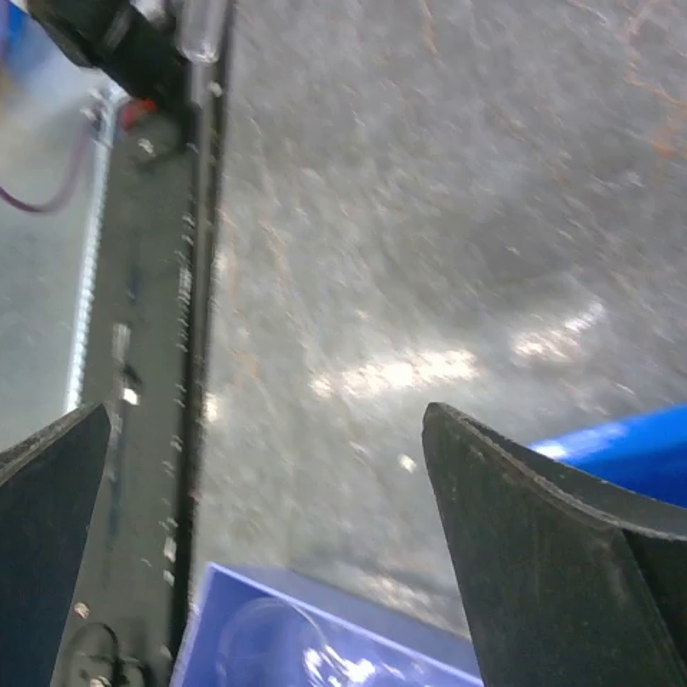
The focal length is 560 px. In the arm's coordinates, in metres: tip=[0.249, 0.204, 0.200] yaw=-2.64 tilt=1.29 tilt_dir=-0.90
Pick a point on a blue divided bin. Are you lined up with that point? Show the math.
Blue divided bin: pixel (268, 629)
Where the gripper would land if lowered vertically: (443, 493)
Error right in the image ≈ -0.105 m
Error up in the image ≈ -0.069 m
Image right, in the arm's axes = (cos(yaw), sin(yaw)) = (cos(-2.64), sin(-2.64)) = (-0.877, -0.481)
Image up, in the arm's axes = (-sin(yaw), cos(yaw)) = (0.481, -0.877)
Move = error right × image right + error up × image up = -0.105 × (-0.877, -0.481) + (-0.069) × (0.481, -0.877) = (0.059, 0.111) m
Target = tip + move = (0.249, 0.204) + (0.059, 0.111) = (0.308, 0.315) m
Length of the move = √(0.059² + 0.111²) = 0.126 m
Lined up (within 0.02 m)? 0.126 ≥ 0.02, so no
